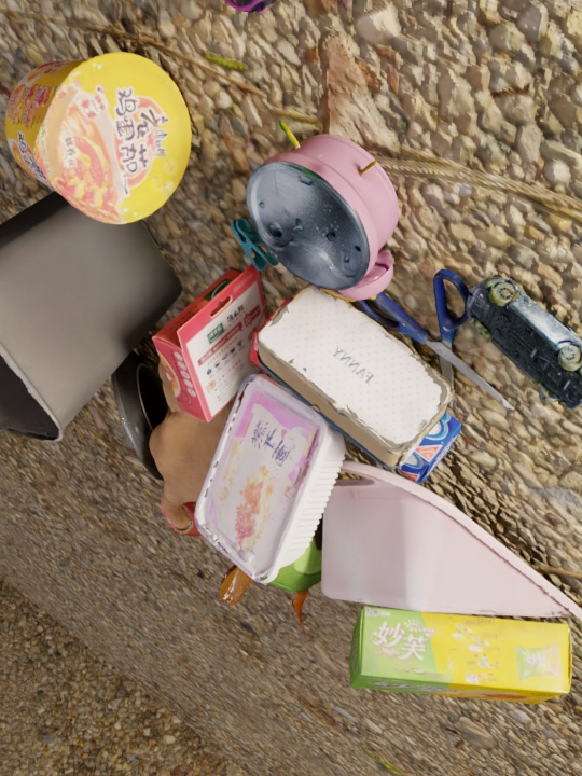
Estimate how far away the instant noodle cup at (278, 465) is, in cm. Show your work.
Opposite edges: (302, 400), (236, 565)
Real span ≈ 17.2 cm
Span in the image = √((302 − 236)² + (565 − 400)²) = 178 px
Focal length ≈ 990 px
Distance from the camera = focal length × real span ÷ span in the image = 990 × 17.2 ÷ 178 = 95.7 cm
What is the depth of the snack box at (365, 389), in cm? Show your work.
Opposite edges: (259, 332), (443, 455)
Real span ≈ 20.8 cm
Span in the image = √((443 − 259)² + (455 − 332)²) = 221 px
Distance from the camera = focal length × real span ÷ span in the image = 990 × 20.8 ÷ 221 = 93.2 cm
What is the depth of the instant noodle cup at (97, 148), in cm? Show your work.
Opposite edges: (6, 138), (191, 138)
Real span ≈ 15.9 cm
Span in the image = 191 − 6 = 185 px
Distance from the camera = focal length × real span ÷ span in the image = 990 × 15.9 ÷ 185 = 85.1 cm
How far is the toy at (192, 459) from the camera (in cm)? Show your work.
Opposite edges: (161, 362), (197, 534)
Real span ≈ 19.5 cm
Span in the image = √((197 − 161)² + (534 − 362)²) = 176 px
Distance from the camera = focal length × real span ÷ span in the image = 990 × 19.5 ÷ 176 = 109.7 cm
